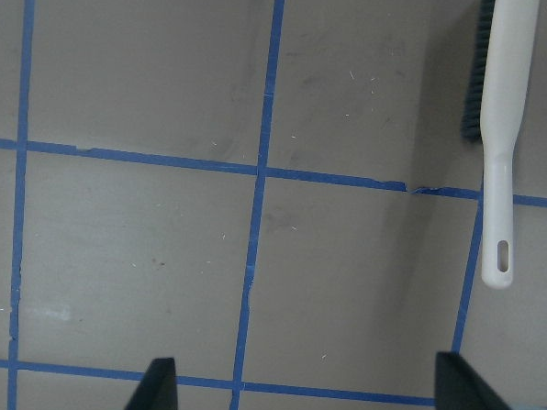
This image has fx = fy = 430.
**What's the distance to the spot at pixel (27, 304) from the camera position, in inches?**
17.7 inches

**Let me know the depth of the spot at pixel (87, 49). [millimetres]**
420 millimetres

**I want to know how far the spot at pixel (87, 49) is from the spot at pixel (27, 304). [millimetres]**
274 millimetres

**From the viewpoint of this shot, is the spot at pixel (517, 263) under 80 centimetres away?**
Yes

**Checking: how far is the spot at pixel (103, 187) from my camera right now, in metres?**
0.437 metres

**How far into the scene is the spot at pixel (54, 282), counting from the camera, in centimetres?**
44.8 centimetres

